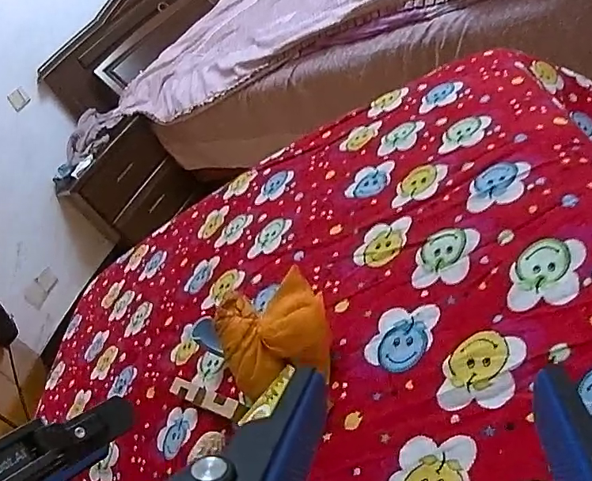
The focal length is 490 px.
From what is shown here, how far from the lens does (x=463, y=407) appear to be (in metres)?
0.176

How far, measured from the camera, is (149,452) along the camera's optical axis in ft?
0.945

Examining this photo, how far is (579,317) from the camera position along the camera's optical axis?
0.164 metres

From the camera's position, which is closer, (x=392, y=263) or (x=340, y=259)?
(x=392, y=263)

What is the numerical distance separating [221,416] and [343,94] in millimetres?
962

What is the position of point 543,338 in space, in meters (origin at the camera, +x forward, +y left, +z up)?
(0.170, -0.096, -0.039)

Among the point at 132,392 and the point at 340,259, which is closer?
the point at 340,259

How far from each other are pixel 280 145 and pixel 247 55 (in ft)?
0.963

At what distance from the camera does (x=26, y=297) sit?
196.6 centimetres

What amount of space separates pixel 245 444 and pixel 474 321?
14.2 cm

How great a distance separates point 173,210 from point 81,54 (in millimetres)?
894

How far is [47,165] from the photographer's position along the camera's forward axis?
6.590 feet

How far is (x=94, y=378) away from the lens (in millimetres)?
417

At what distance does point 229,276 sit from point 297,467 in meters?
0.284

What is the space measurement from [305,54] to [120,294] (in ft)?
2.870

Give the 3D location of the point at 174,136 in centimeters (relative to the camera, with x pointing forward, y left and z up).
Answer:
(185.3, 49.2, 40.1)

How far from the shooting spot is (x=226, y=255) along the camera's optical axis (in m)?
0.398

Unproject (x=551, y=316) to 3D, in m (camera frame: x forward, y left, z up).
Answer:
(0.174, -0.101, -0.031)

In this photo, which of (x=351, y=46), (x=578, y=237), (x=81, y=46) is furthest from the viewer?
(x=81, y=46)

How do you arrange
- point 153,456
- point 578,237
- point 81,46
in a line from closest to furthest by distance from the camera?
point 578,237 < point 153,456 < point 81,46

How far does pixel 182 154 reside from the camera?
1917mm

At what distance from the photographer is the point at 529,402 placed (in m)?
0.158

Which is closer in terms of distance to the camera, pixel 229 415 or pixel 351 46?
pixel 229 415
